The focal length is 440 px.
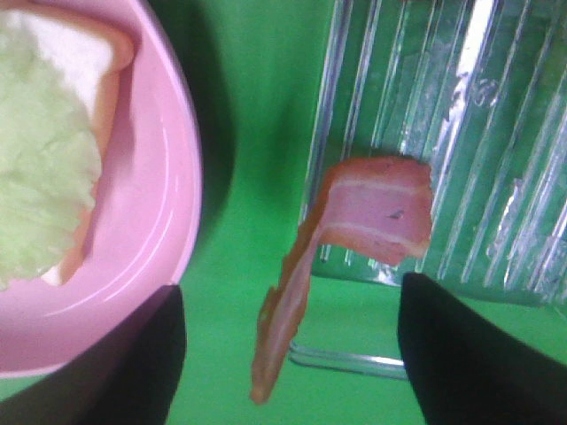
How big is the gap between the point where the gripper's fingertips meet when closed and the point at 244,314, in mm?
113

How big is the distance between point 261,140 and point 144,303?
0.102m

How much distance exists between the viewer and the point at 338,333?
0.758ft

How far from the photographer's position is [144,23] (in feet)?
0.454

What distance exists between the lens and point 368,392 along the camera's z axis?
246 millimetres

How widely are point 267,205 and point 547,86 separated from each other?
0.126m

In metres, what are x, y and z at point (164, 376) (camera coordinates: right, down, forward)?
(-0.027, 0.042, 0.103)

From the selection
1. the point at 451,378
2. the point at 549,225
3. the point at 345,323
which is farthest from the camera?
the point at 345,323

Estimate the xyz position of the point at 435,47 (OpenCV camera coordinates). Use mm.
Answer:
(60, -59, 176)

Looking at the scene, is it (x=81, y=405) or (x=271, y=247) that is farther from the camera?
(x=271, y=247)

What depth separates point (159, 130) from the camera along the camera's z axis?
18.2cm

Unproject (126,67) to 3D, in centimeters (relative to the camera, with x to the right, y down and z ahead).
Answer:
(-5.9, -4.8, 16.7)

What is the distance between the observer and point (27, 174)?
6.51 inches

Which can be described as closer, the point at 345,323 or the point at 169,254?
the point at 169,254

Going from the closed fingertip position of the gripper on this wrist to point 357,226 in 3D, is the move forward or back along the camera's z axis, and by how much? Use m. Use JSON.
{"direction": "forward", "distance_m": 0.075}

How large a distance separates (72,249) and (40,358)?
0.057 m

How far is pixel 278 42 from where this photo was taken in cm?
17.6

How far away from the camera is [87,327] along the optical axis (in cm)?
20.5

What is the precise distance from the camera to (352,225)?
195 millimetres

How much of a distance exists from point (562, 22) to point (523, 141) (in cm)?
4.7

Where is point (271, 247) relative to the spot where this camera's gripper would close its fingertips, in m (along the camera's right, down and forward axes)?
(-0.006, -0.007, 0.092)

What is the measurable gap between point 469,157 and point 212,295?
0.138 metres

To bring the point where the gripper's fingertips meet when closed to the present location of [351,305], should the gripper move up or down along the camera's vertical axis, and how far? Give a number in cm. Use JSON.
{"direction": "down", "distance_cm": 2.4}

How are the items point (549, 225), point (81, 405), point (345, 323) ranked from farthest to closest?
point (345, 323)
point (549, 225)
point (81, 405)

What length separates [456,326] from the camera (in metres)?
0.089

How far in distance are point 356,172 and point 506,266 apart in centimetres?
8.8

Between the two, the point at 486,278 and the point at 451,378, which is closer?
the point at 451,378
